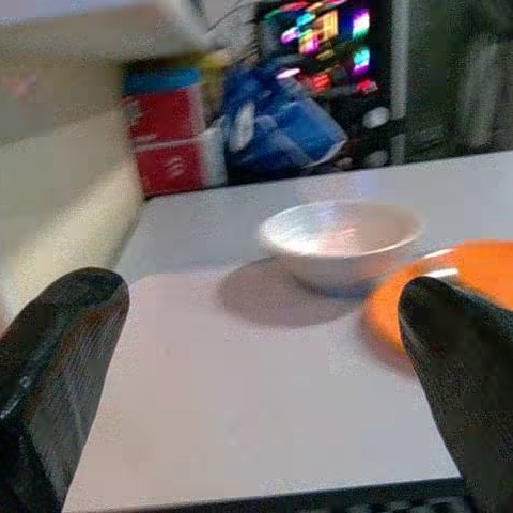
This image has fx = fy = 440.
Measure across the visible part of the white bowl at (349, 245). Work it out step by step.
Real size ≈ 14.1 cm
Edge pixels: (260, 245), (413, 245)
Size in pixels = 413 − 260 = 153 px
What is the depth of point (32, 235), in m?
0.45
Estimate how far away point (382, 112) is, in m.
1.14
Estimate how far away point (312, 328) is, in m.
0.40
